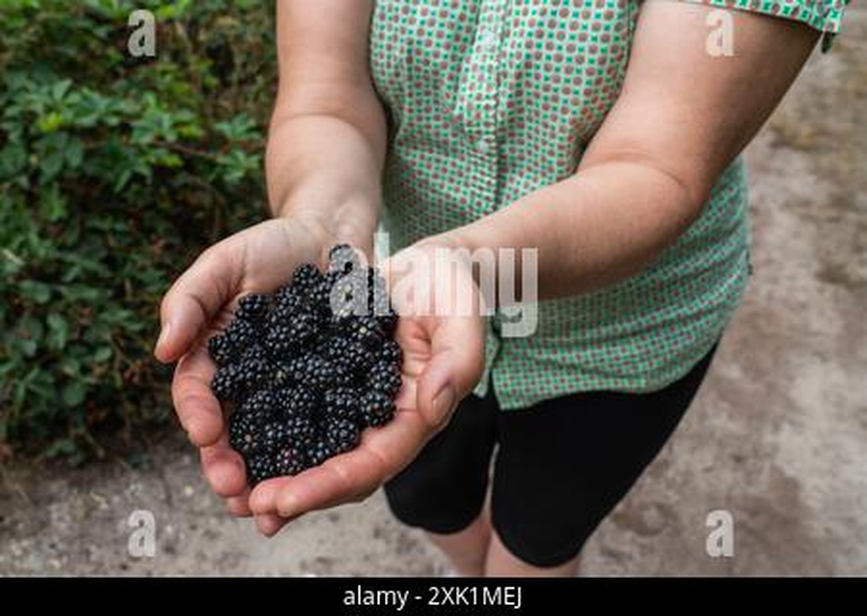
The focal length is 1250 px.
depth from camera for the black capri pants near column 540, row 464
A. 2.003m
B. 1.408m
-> B. 1.408m
